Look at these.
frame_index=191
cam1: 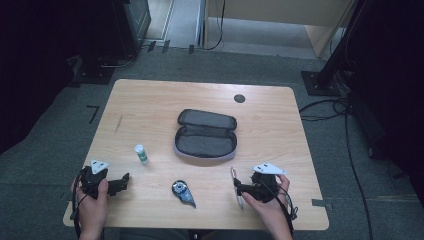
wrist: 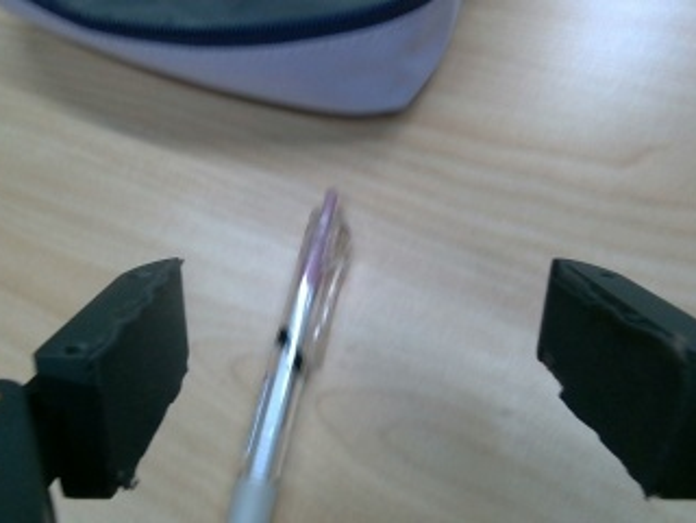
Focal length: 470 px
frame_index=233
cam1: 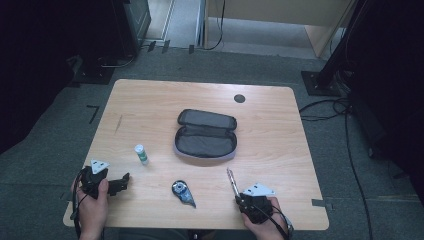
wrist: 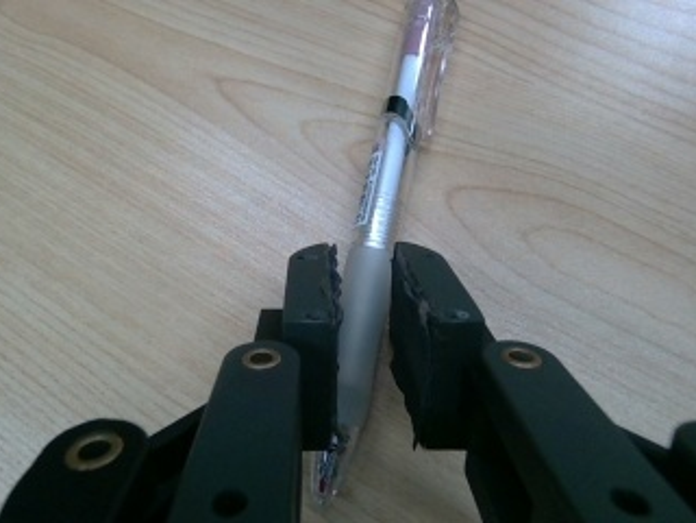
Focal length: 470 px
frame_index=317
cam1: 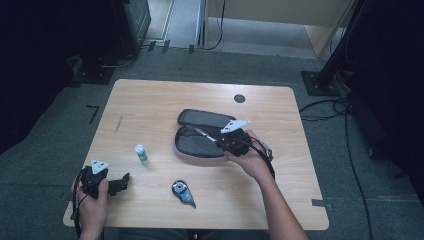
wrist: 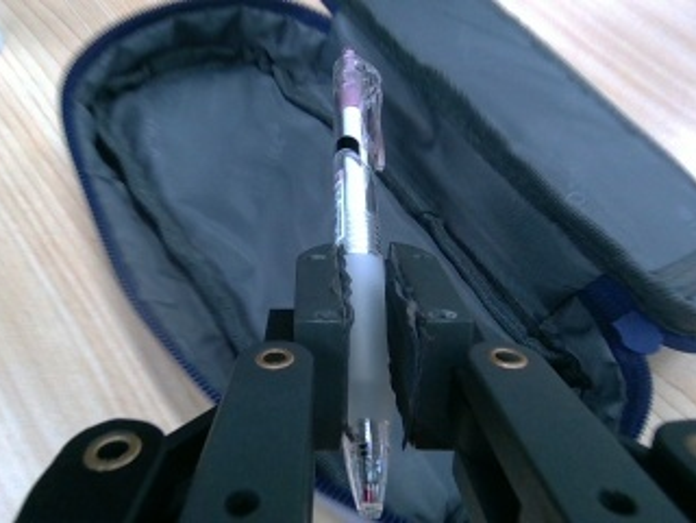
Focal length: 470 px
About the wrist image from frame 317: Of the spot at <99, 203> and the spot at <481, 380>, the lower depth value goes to the spot at <481, 380>.
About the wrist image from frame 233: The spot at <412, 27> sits 136 millimetres from the camera.
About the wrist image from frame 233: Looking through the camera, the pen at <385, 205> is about 100 millimetres away.
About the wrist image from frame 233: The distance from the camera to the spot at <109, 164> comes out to 129 millimetres.
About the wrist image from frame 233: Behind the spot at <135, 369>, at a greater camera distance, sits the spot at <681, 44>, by 33 millimetres.
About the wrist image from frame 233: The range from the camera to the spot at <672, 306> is 114 millimetres.
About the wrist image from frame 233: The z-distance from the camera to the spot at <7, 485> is 100 millimetres.
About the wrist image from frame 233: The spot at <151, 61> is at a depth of 142 millimetres.
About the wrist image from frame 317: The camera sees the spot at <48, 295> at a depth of 177 millimetres.
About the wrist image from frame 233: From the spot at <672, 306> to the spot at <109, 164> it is 149 millimetres.
